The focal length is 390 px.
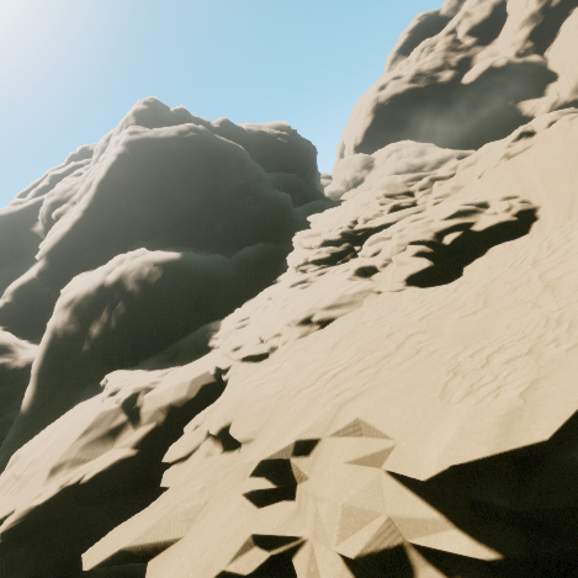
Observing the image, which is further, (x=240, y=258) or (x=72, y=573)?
(x=240, y=258)

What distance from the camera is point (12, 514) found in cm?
1353

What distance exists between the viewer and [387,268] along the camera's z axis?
13198 millimetres

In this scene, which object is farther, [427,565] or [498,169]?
[498,169]

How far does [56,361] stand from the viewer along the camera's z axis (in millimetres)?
22904

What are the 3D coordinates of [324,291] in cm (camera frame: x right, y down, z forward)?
(125, 4, 1402)

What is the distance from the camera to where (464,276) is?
10.9m

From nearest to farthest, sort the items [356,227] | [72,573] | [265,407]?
[265,407] < [72,573] < [356,227]

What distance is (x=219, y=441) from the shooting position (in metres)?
8.00

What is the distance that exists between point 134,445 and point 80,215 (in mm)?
26014

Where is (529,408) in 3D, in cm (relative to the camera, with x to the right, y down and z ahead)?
(146, 71, 248)

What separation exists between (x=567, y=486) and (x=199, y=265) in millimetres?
26391

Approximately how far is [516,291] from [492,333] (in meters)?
1.82

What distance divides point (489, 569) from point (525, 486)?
1.89ft

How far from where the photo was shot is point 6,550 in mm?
14296

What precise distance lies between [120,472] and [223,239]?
24.8 metres

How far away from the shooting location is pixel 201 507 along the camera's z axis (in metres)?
5.51

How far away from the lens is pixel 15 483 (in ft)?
53.0

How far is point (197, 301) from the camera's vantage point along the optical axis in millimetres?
25651

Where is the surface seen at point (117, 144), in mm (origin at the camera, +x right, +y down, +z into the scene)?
(-17920, -15159, 39898)

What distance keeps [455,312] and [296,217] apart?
3385cm

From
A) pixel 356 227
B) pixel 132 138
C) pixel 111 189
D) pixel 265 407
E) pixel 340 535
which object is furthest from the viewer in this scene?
pixel 132 138

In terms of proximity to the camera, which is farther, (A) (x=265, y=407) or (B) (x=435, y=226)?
(B) (x=435, y=226)
